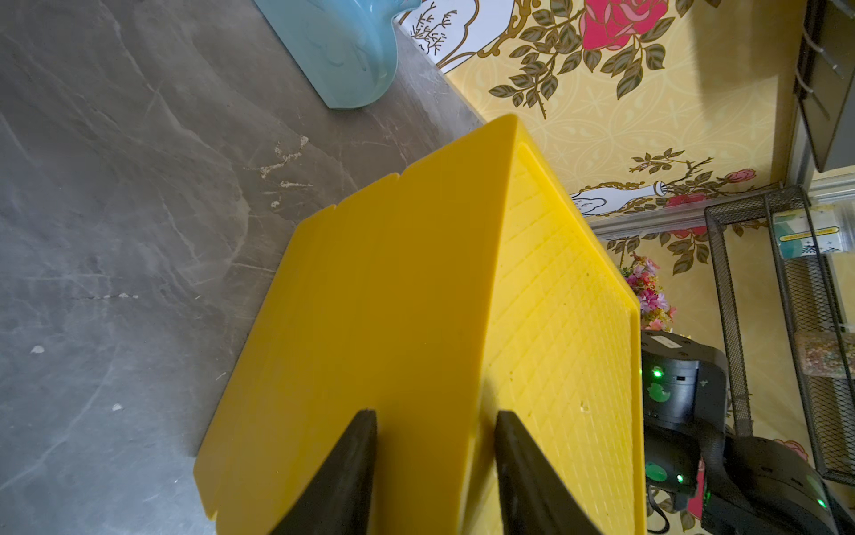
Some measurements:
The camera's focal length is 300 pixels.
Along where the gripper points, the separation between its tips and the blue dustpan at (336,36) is 32.1 centimeters.
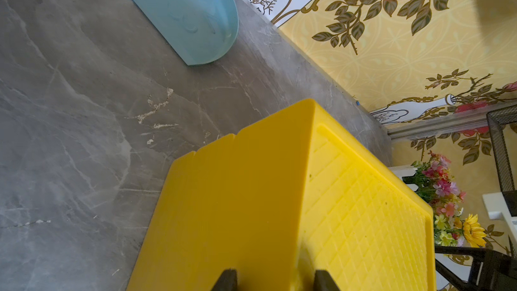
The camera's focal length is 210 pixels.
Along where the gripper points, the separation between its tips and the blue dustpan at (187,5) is 29.9 centimeters.
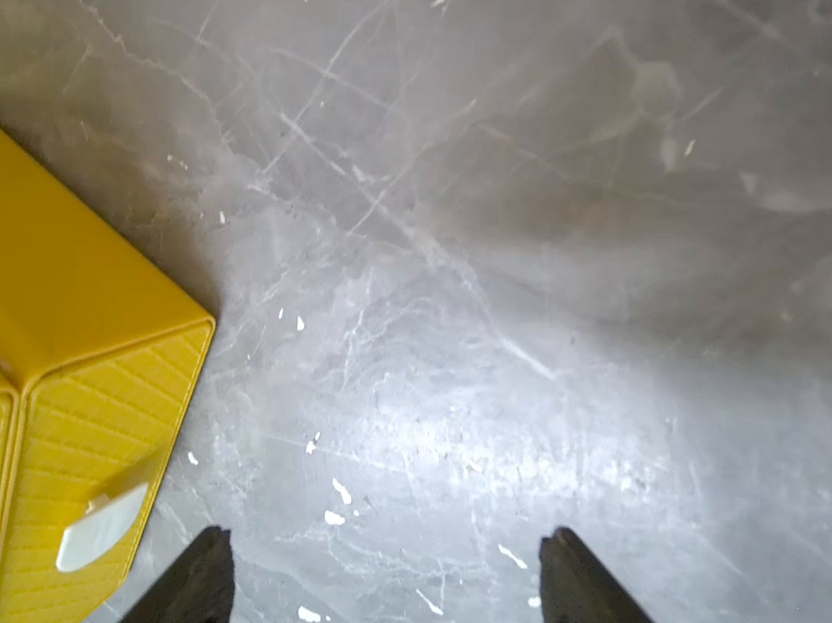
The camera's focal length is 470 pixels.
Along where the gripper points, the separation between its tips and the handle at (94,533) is 7.0 centimeters.
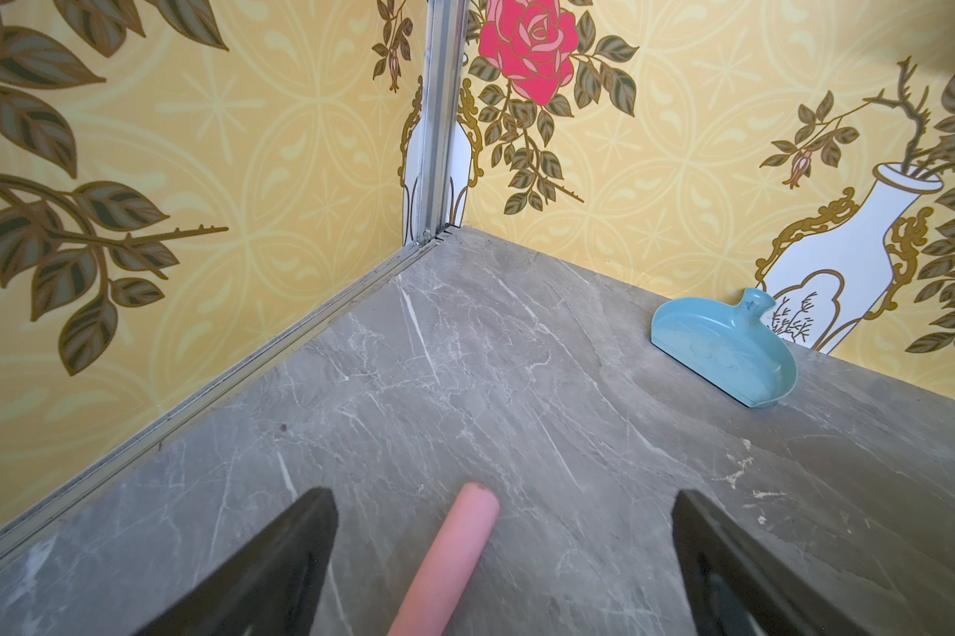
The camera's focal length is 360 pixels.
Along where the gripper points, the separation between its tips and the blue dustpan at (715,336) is 29.3 centimeters.
